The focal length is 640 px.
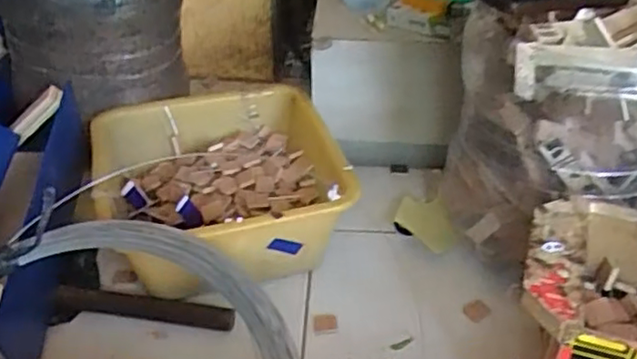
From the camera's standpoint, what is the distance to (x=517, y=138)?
2.008 ft

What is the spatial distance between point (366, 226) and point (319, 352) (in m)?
0.203

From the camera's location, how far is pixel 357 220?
2.684ft

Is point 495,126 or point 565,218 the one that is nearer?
point 565,218

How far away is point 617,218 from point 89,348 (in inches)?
21.06

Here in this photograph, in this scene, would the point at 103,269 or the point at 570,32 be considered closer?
the point at 570,32

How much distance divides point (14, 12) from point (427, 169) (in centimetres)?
56.5

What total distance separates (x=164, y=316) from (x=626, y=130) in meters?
0.497

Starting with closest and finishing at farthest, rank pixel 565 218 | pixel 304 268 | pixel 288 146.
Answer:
pixel 565 218 → pixel 304 268 → pixel 288 146

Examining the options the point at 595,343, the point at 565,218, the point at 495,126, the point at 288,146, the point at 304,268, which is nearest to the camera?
the point at 595,343

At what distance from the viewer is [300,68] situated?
112.5cm

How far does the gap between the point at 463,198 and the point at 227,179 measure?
10.80 inches

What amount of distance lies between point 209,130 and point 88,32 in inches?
7.77

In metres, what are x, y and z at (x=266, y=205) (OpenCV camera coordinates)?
(-0.058, 0.029, 0.708)

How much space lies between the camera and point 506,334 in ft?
2.193

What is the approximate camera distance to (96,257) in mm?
737

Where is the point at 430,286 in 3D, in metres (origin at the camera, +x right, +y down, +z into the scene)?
(0.129, 0.123, 0.730)

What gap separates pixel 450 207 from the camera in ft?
2.459

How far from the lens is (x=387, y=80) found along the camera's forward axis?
0.824 metres

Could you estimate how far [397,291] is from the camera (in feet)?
2.381

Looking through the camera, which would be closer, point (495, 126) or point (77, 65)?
point (495, 126)

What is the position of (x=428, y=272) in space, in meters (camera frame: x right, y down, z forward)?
(0.129, 0.109, 0.746)

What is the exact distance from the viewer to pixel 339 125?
87.4 centimetres
